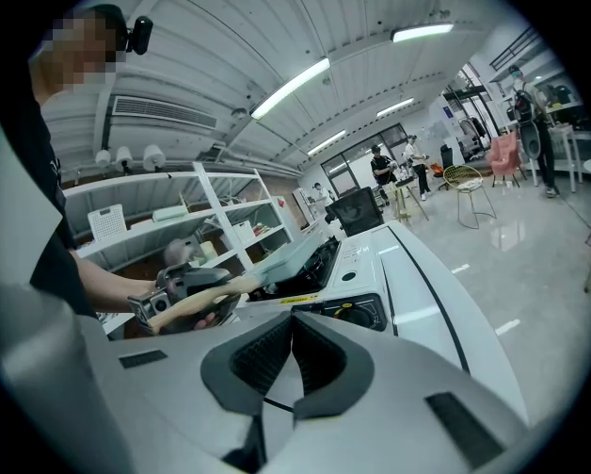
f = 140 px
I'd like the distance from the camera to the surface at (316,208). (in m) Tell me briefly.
4.764 meters or so.
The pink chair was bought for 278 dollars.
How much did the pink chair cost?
278 dollars.
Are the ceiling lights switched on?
Yes, the ceiling lights are glowing.
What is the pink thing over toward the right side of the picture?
It is a pink chair.
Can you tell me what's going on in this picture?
A fisheye view shows a gripper's dark jaws in front of a white machine with an open lid, with a person holding a gripper-like device at the left and several people and chairs farther back in a bright room.
